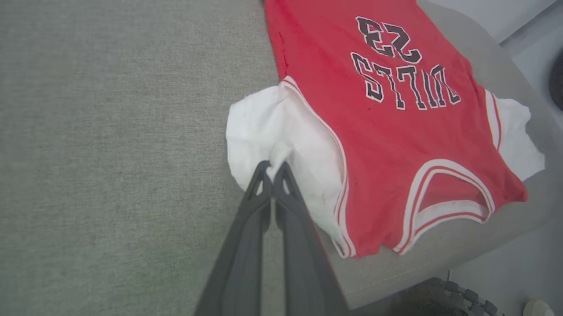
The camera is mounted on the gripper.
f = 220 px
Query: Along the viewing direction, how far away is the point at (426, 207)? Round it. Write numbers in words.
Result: Twenty-one centimetres
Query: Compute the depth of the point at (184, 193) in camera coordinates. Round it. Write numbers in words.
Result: Fifteen centimetres
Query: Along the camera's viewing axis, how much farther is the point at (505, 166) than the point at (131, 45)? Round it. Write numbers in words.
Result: Eight centimetres
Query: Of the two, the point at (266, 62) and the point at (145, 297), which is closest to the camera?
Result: The point at (145, 297)
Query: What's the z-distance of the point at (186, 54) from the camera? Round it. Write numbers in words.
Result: Nineteen centimetres
